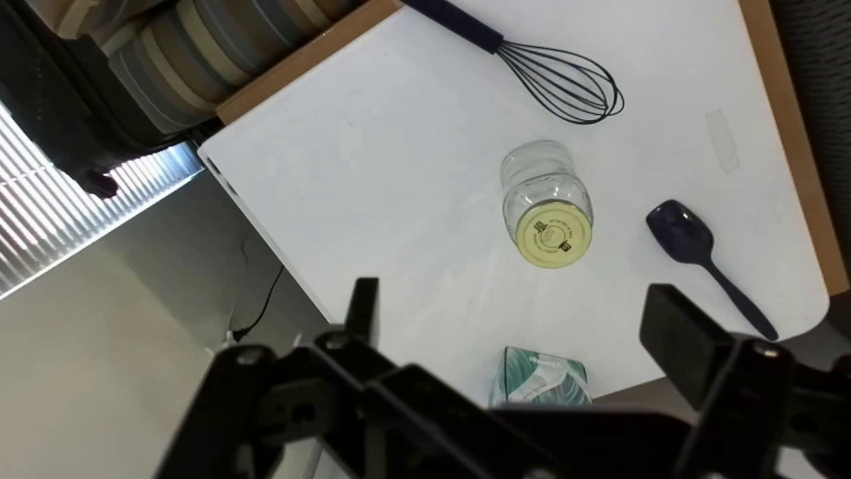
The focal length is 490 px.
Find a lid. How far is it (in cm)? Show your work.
Pixel: (554, 227)
Opposite edges: (516, 234), (591, 234)
Size in the image = 591 - 516 = 75 px
True size ≈ 6.5 cm
Distance from the camera = focal length · true size / size in the image = 490 · 6.5 / 75 = 42.5 cm
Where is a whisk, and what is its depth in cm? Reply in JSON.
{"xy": [568, 82], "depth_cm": 54.1}
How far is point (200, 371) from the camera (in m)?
1.021
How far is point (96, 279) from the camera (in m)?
0.914
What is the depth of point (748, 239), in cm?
59.6
